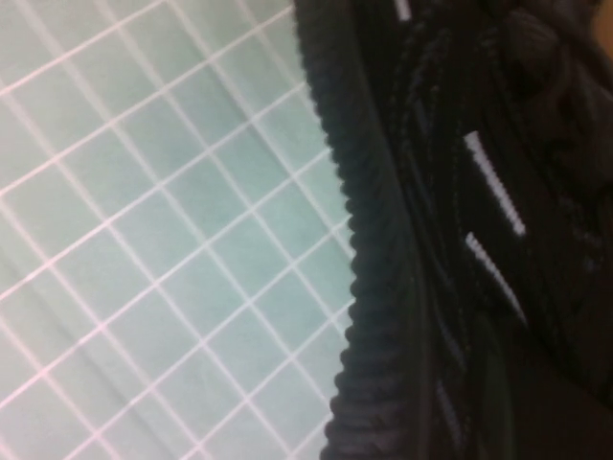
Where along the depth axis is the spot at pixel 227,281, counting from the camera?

Roughly 391 millimetres.

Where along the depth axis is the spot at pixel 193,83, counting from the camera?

Roughly 393 millimetres.

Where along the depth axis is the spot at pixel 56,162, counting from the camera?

Roughly 360 millimetres.

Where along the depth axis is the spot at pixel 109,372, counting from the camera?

Roughly 360 millimetres.

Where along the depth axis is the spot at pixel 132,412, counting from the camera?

Roughly 363 millimetres.

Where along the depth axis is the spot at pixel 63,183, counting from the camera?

Roughly 360 millimetres.

